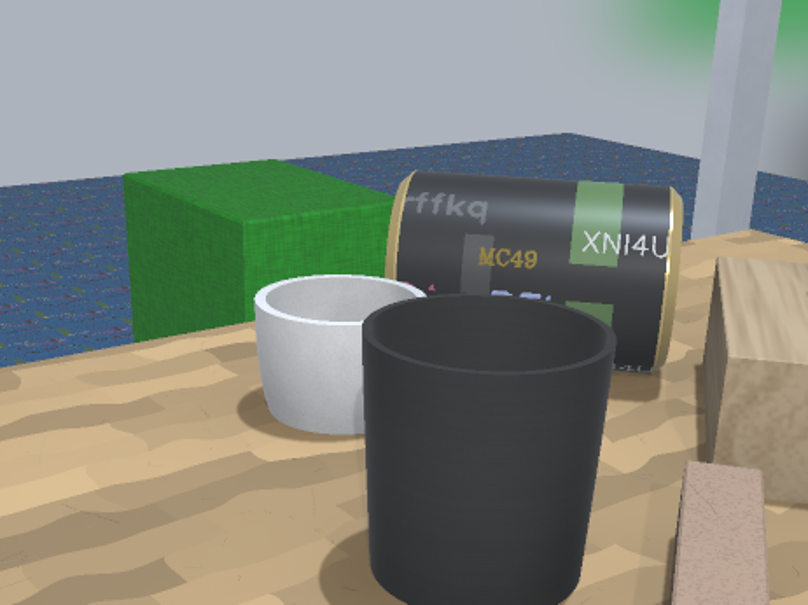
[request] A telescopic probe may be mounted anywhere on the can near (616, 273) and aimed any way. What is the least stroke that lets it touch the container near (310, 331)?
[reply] 4 millimeters
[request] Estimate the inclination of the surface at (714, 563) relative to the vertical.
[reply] 90 deg
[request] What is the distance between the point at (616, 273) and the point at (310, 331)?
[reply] 119 millimeters
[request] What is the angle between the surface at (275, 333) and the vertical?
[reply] 1 deg
